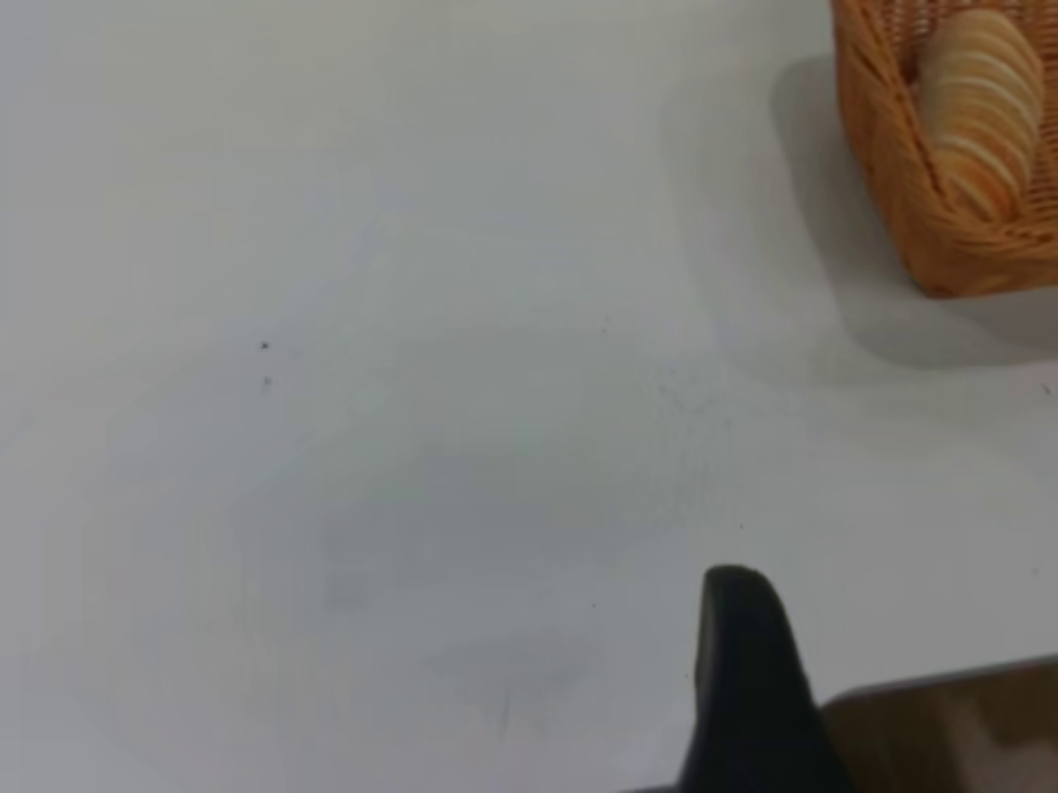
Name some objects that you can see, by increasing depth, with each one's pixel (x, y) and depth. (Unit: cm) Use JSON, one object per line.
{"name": "brown wicker basket", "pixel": [948, 253], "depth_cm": 44.9}
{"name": "bread loaf", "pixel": [982, 85], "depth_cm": 47.6}

